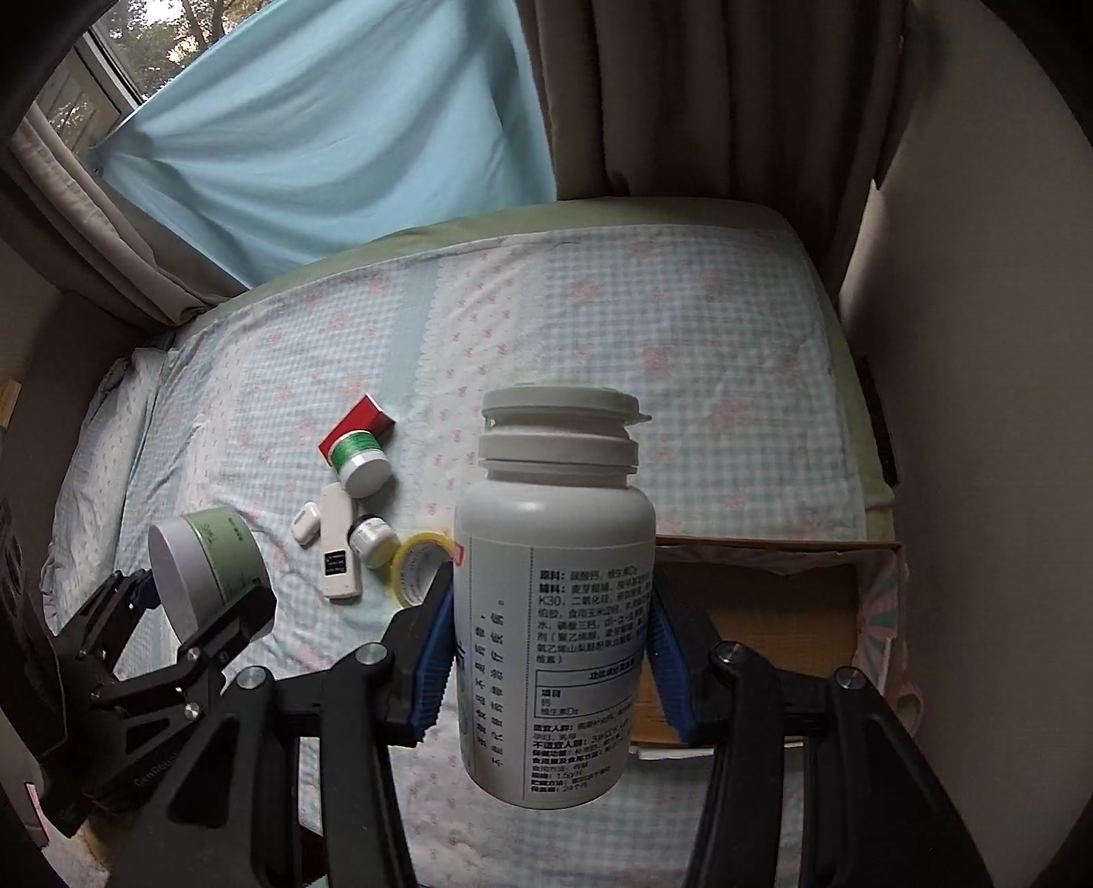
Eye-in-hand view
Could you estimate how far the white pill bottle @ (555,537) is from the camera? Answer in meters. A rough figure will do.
I'd estimate 0.08 m.
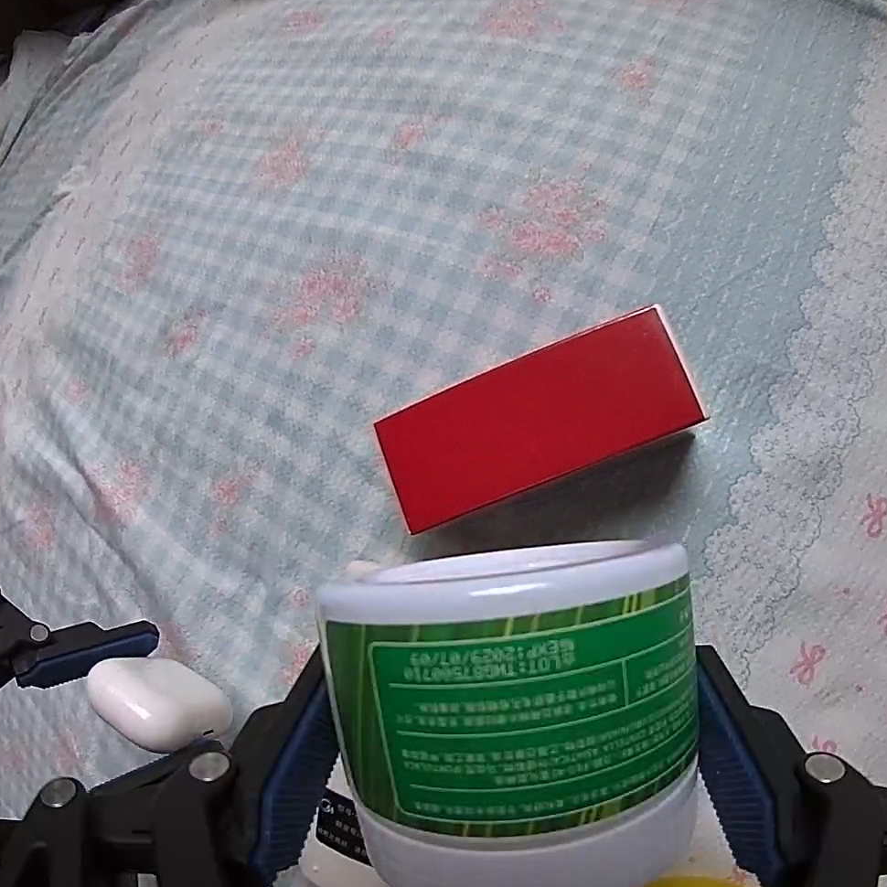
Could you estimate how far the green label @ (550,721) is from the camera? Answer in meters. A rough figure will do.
I'd estimate 0.07 m.
